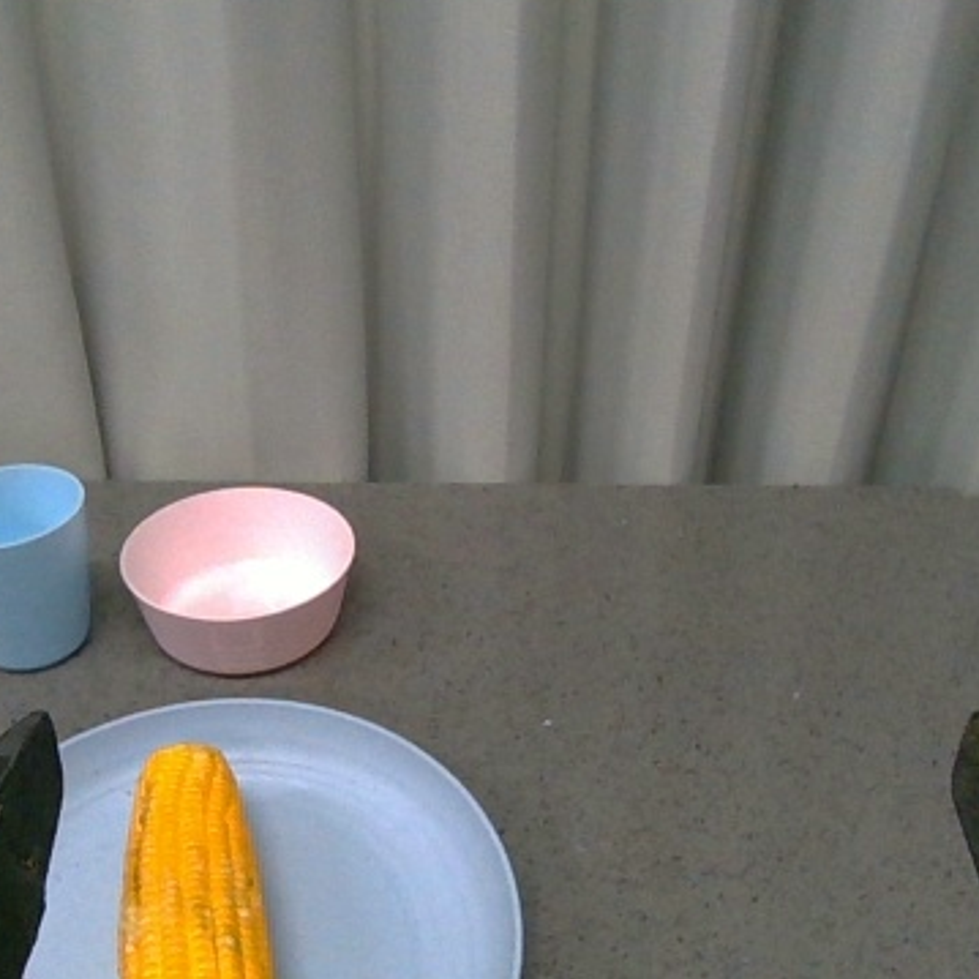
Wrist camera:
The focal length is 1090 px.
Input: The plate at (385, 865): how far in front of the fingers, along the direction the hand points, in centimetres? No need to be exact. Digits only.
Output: 22
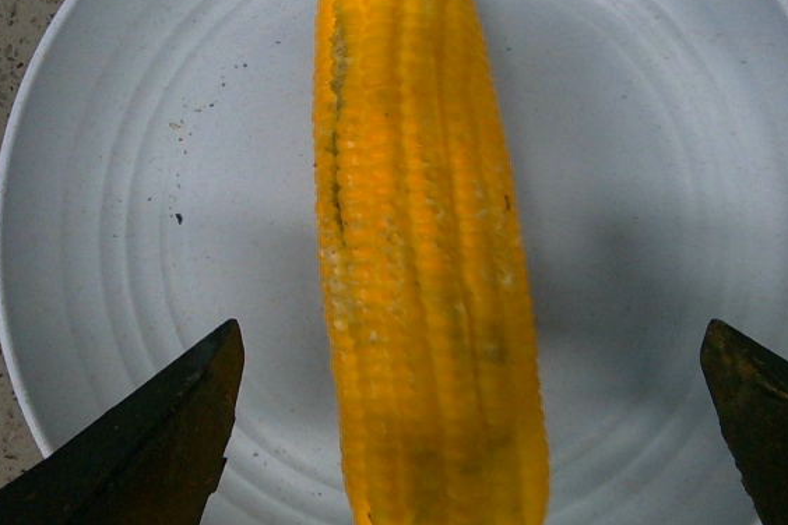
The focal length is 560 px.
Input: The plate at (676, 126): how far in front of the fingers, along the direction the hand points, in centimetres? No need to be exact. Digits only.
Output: 8
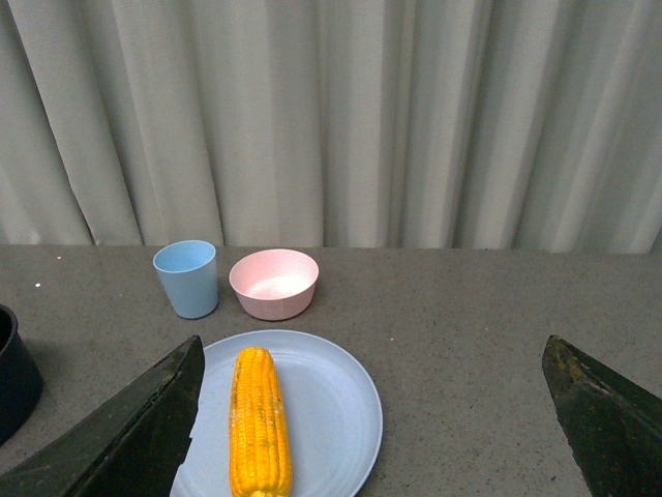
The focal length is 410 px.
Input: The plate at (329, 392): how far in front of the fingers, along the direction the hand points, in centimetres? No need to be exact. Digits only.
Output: 22
